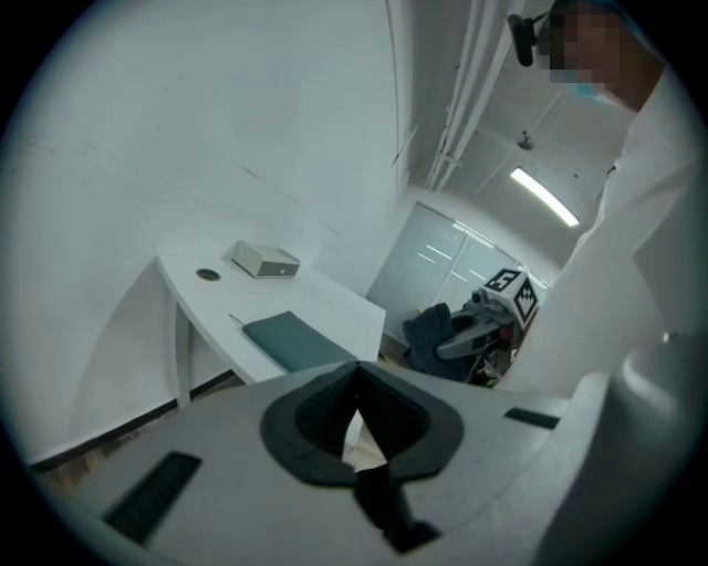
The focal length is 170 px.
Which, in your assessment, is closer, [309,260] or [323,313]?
[323,313]

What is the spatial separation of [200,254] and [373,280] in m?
2.576

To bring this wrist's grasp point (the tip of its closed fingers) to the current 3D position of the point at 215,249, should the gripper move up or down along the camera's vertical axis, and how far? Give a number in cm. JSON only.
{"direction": "up", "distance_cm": 15.5}

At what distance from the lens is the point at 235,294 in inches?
14.02

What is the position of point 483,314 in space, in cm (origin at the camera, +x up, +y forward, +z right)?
(-5.2, 22.1, 20.3)

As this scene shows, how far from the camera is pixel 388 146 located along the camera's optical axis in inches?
44.09

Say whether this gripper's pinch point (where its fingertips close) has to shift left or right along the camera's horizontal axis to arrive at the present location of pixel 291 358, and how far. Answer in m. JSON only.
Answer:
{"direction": "left", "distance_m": 0.118}

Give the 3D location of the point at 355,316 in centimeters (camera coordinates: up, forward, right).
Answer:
(-14.0, 64.7, 0.3)

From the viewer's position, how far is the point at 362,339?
0.482m

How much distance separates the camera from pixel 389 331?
289.2cm

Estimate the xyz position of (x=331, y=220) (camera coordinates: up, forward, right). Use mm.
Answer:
(386, 1014, -148)

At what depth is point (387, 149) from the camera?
1.144 m

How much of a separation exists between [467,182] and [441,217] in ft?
2.742

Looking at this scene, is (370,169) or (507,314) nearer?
(507,314)

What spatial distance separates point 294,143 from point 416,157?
2456mm

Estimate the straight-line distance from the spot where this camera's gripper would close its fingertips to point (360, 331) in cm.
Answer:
44.3

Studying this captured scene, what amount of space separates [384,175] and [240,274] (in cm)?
149.2

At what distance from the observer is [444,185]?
247.1cm

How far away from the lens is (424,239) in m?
2.672

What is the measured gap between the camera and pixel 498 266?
2.493 m

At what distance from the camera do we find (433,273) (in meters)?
2.703

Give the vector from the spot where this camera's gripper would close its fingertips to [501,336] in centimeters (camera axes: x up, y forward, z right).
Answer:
(-3.0, 8.6, 21.2)

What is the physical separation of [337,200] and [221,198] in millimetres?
695

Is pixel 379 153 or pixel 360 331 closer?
pixel 360 331

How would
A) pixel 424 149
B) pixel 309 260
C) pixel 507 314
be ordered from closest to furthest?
pixel 507 314 < pixel 309 260 < pixel 424 149

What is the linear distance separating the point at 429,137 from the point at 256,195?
2708 millimetres

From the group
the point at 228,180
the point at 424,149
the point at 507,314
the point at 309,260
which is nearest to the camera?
the point at 507,314
